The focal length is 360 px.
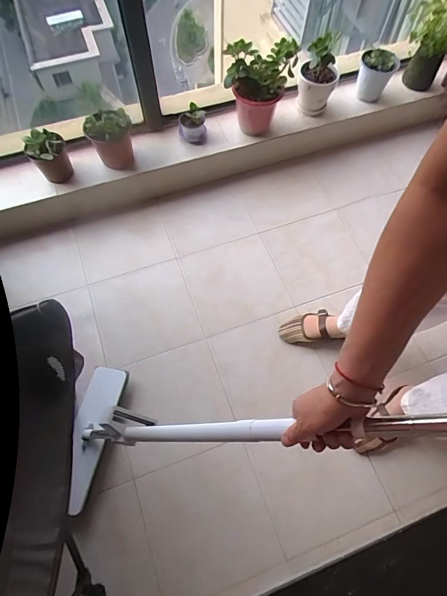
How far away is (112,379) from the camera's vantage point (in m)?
1.01

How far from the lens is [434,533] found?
0.86 m

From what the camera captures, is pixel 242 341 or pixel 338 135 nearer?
pixel 242 341

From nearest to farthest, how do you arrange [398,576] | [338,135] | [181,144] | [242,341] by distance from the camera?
[398,576] < [242,341] < [181,144] < [338,135]

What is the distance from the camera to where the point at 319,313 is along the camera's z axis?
41.95 inches

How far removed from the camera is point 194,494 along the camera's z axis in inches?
37.25

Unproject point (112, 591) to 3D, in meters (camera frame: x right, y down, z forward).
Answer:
(-0.256, 0.679, 0.842)

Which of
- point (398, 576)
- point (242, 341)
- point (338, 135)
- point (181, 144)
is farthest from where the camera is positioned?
point (338, 135)

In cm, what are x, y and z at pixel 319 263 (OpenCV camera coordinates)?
(32.3, -11.6, 121.7)

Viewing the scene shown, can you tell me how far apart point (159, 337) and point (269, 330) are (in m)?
0.33

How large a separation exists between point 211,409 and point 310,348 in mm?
334

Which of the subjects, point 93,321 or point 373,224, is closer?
point 93,321

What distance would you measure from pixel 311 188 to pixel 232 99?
16.93 inches

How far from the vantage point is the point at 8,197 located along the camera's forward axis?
46.63 inches

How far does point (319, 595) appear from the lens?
2.692 feet

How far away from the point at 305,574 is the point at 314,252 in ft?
2.92

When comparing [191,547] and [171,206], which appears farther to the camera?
[171,206]

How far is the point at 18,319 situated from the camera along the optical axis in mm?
600

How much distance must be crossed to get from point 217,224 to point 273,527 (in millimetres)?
908

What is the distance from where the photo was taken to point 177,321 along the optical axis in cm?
112.0

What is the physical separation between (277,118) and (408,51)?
1.804 ft

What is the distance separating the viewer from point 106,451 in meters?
0.94

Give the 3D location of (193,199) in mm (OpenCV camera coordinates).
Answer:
(-107, -349, 1291)
